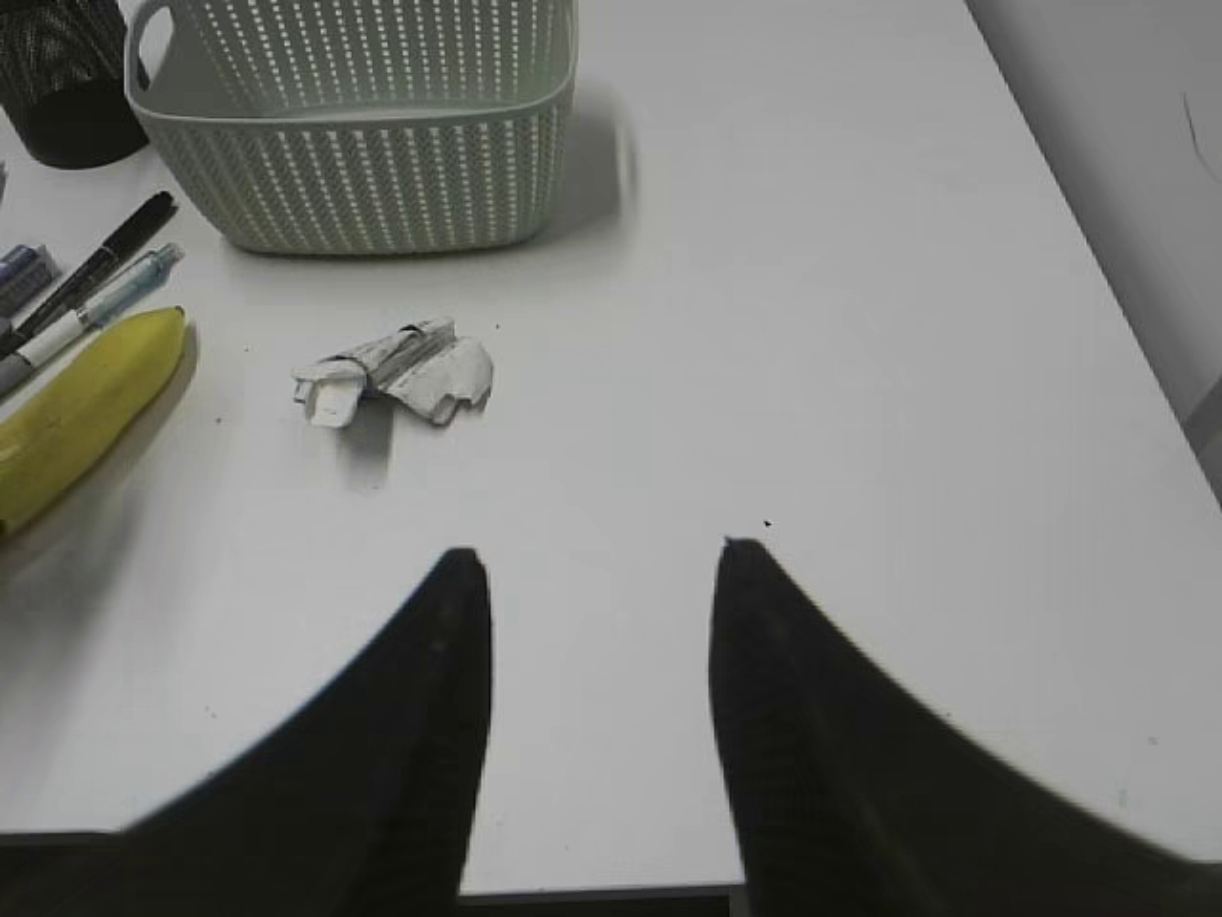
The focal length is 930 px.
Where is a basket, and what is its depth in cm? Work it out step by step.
Position in the image: (325, 125)
Edge pixels: (144, 127), (566, 127)
Size in pixels = 566 - 144 = 422 px
Real size ~ 18.9 cm
Depth = focal length * real size / size in pixels = 930 * 18.9 / 422 = 41.7 cm
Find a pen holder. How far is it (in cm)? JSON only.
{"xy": [62, 46], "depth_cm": 49.0}
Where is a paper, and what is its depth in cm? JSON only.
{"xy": [434, 371], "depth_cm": 43.7}
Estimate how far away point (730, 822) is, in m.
0.32
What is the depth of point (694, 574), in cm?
37.7
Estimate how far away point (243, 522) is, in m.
0.39
